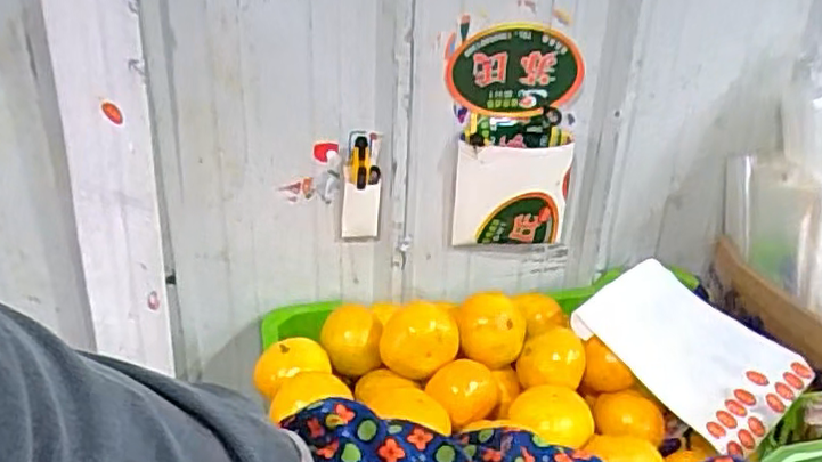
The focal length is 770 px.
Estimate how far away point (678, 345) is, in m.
0.697
